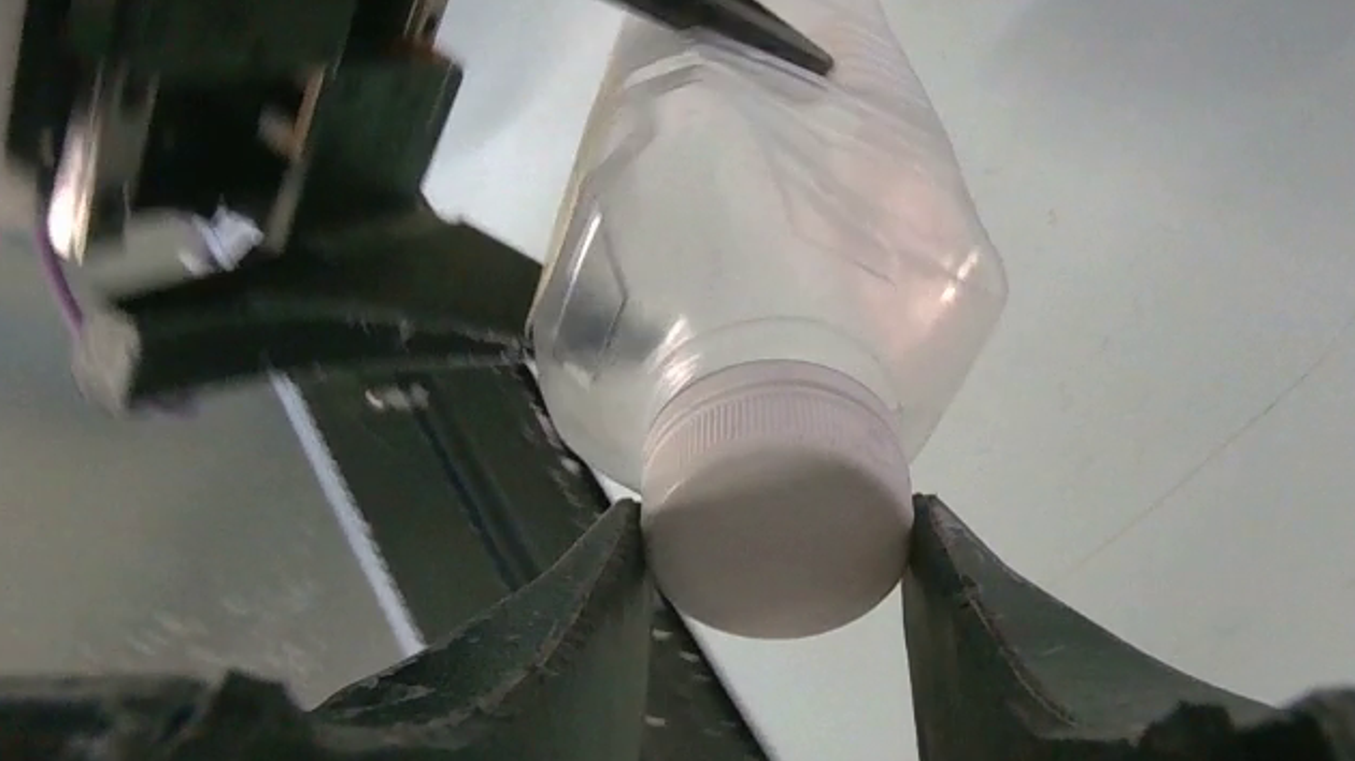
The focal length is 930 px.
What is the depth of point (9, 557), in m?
0.57
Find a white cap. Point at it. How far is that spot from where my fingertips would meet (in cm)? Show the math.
Where the fingertips would meet: pixel (779, 513), depth ≈ 14.9 cm
White cap: pixel (779, 512), depth ≈ 12.6 cm
Forward = object depth - fingertip depth = 12.6 - 14.9 = -2.3 cm
Right of the fingertips ≈ 0.0 cm
Down from the fingertips ≈ -0.3 cm
Straight-line distance = √(forward² + right² + down²) = √((-2.3)² + 0.0² + (-0.3)²) = 2.3 cm
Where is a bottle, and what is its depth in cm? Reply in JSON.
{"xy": [766, 312], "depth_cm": 14.4}
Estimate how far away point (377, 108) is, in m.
0.20
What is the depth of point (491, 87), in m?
0.52
